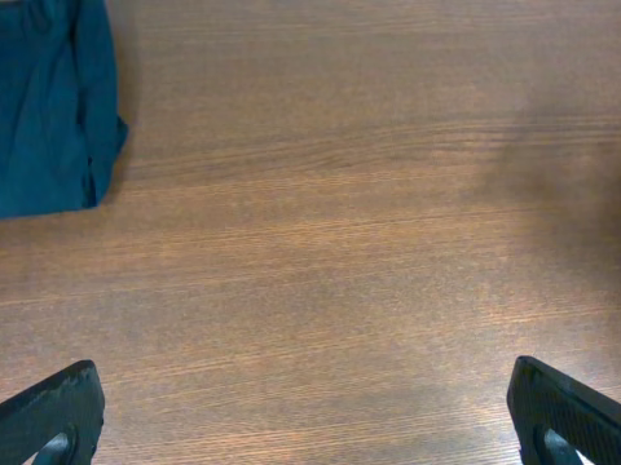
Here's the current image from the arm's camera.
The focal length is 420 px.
Ranking the surface at [382, 165] and the surface at [446, 36] by depth, the farther comes out as the surface at [446, 36].
The surface at [61, 317] appears at a camera distance of 0.340 m.
The z-distance from the camera to the surface at [304, 269] is 0.369 m.
Along the optical axis, the surface at [236, 78] lies beyond the surface at [527, 322] by 0.080 m.
Seen from the camera, the surface at [247, 102] lies at a depth of 0.432 m.
The surface at [61, 317] lies at a distance from the surface at [382, 165] of about 0.313 m.
The real-world distance between the surface at [247, 102] and the surface at [304, 269] is approximately 0.187 m.
